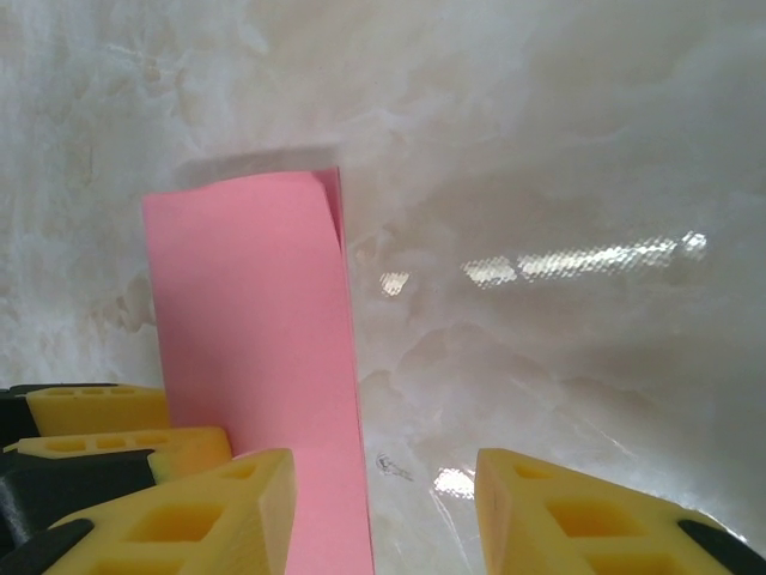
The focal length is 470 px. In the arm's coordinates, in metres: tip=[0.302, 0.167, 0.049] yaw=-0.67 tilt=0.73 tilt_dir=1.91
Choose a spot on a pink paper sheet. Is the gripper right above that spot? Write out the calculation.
Pink paper sheet: pixel (248, 250)
Going straight down, the gripper lands at: (478, 412)
Error right in the image ≈ -0.090 m
Error up in the image ≈ 0.045 m
Image right, in the arm's axes = (cos(yaw), sin(yaw)) = (cos(-0.67), sin(-0.67)) = (0.784, -0.621)
Image up, in the arm's axes = (-sin(yaw), cos(yaw)) = (0.621, 0.784)
Move = error right · image right + error up · image up = -0.090 · (0.784, -0.621) + 0.045 · (0.621, 0.784) = (-0.043, 0.091) m
Goal = tip + move = (0.302, 0.167) + (-0.043, 0.091) = (0.259, 0.258) m
Distance to move = √((-0.043)² + 0.091²) = 0.101 m
Lined up (within 0.02 m)? 0.101 ≥ 0.02, so no
